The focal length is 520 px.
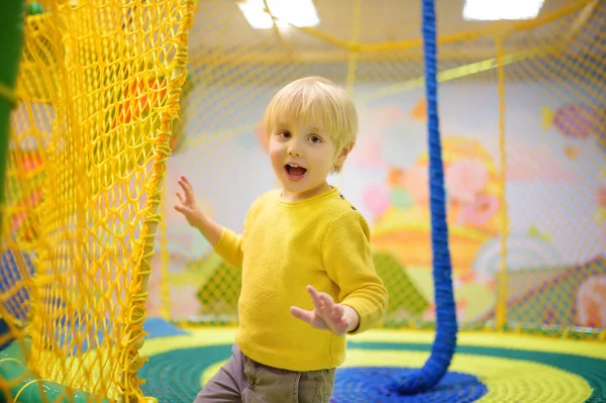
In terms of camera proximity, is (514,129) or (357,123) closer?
(357,123)

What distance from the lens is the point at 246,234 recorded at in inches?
33.4

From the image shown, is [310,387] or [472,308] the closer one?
[310,387]

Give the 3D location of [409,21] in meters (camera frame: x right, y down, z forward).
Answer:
(0.52, -0.88, 2.55)

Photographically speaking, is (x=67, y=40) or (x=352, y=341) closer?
(x=67, y=40)

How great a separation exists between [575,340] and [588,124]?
55.7 inches

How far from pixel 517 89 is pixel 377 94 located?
78 centimetres

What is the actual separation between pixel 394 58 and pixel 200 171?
47.5 inches

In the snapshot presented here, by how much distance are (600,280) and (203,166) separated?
223cm

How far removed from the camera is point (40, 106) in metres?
1.08

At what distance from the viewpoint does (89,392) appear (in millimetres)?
694

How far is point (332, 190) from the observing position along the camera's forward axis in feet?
2.62

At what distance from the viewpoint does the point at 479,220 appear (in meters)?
2.94

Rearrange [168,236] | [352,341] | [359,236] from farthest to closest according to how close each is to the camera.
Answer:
[168,236] → [352,341] → [359,236]

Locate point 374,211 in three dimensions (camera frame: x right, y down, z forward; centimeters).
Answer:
(41, 6, 300)

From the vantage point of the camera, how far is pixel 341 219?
74 centimetres

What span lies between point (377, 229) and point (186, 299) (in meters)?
1.17

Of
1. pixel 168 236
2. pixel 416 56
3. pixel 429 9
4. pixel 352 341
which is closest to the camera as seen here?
pixel 429 9

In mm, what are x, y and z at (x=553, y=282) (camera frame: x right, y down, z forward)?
(1357, 437, 2814)

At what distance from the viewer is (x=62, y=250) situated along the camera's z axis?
839mm

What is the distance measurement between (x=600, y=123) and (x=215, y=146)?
2082 millimetres

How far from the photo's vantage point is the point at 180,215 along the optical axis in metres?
3.07

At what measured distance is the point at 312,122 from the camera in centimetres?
76
